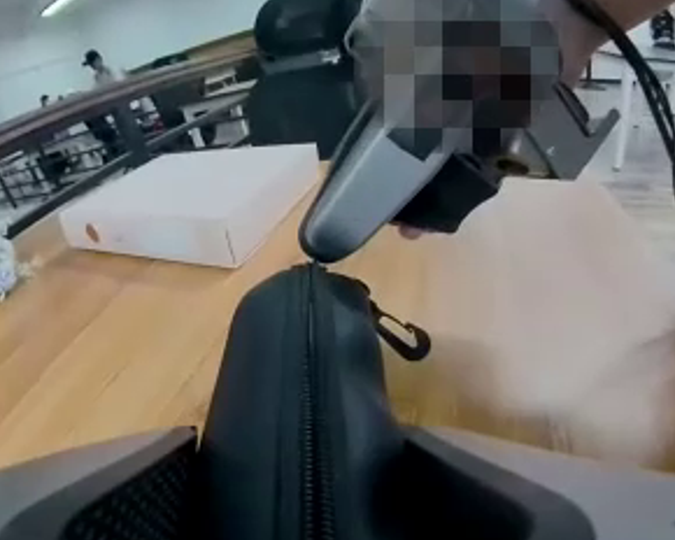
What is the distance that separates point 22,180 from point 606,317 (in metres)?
4.912

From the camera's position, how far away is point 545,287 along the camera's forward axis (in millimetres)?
273

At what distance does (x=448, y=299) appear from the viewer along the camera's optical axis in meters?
0.278

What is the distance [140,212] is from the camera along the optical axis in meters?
0.357

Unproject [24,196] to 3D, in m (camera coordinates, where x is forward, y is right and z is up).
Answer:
(3.168, -3.662, 0.851)

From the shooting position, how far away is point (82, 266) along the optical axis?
39.8 cm

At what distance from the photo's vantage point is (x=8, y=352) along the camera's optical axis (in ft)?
0.892

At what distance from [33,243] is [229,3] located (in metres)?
4.753

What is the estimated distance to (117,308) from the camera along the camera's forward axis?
316mm

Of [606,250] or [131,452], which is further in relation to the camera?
[606,250]

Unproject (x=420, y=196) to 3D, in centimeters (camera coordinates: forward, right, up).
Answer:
(19.0, 4.6, 4.0)

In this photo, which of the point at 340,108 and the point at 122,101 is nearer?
the point at 340,108

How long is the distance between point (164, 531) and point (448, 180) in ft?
0.656

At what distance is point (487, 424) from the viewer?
18.9cm

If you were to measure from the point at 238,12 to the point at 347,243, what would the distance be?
506.3cm

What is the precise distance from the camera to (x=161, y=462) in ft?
0.272

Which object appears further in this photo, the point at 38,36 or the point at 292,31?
the point at 38,36

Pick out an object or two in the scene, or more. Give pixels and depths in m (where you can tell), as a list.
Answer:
- small hook [403,340]
- case [306,524]: 0.074 m
